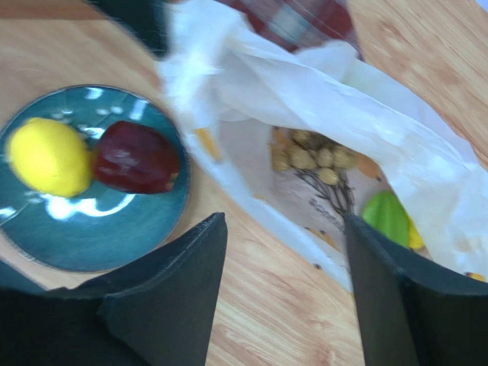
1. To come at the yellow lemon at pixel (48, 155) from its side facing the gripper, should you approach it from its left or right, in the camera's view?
right
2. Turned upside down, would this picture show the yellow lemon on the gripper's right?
yes
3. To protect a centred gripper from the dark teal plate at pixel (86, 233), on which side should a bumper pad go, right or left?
left
